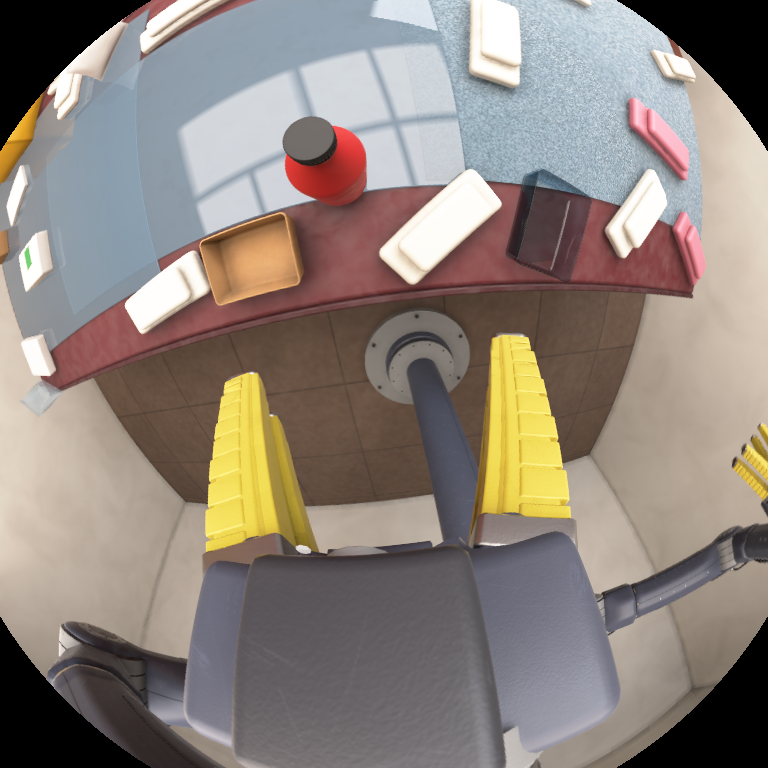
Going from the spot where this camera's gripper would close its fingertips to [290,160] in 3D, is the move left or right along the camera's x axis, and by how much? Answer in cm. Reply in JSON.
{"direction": "left", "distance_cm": 8.8}

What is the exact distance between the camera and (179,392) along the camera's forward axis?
1411mm

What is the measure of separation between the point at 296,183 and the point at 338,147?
6.5 cm

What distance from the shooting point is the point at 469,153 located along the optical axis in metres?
0.317

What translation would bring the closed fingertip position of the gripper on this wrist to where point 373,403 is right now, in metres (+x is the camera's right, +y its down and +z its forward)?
(-0.056, 0.111, 1.387)

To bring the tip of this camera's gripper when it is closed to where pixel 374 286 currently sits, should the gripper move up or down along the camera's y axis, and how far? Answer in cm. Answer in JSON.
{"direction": "up", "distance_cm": 17.1}

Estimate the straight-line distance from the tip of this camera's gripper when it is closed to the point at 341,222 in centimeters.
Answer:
36.5

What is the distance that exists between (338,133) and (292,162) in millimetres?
53

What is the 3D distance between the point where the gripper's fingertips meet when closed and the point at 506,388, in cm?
7.3

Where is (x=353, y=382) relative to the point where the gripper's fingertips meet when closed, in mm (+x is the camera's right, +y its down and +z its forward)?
(-160, -8, 1300)

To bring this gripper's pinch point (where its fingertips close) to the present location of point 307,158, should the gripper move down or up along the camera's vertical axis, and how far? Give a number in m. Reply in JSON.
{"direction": "up", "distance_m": 0.173}

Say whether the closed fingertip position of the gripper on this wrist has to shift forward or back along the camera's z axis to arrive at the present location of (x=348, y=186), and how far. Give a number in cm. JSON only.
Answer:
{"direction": "forward", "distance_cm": 8.4}

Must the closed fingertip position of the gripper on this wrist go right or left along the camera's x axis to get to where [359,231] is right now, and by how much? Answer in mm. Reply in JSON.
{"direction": "left", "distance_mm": 37}

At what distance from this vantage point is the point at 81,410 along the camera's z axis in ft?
3.665

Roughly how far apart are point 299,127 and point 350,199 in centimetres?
19.9

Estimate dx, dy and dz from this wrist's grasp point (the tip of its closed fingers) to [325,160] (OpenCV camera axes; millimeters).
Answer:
(-45, -186, 21)

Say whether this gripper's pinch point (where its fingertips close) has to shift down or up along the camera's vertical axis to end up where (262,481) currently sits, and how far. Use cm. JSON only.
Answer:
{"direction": "down", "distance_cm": 3.0}

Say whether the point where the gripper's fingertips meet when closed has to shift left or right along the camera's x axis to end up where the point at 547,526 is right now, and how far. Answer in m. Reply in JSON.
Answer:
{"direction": "right", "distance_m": 0.040}

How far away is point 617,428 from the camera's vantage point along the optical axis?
1.660 m

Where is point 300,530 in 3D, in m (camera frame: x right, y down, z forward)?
(-0.032, 0.055, 0.089)
